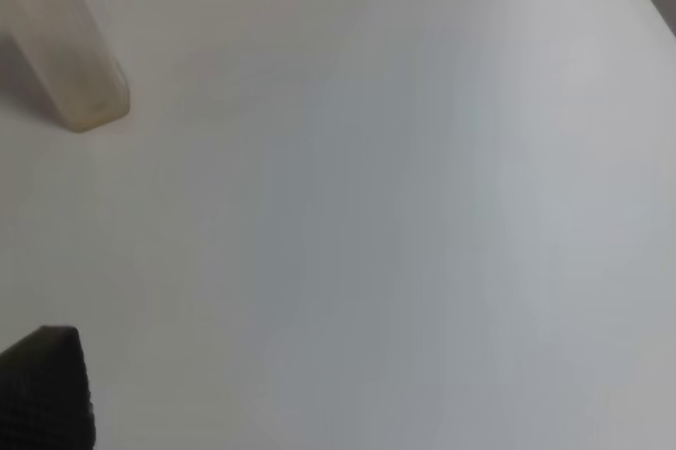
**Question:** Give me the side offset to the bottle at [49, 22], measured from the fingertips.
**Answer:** About 18.4 cm left, I think.

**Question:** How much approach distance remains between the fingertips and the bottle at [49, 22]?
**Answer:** 33.7 cm in the pointing direction.

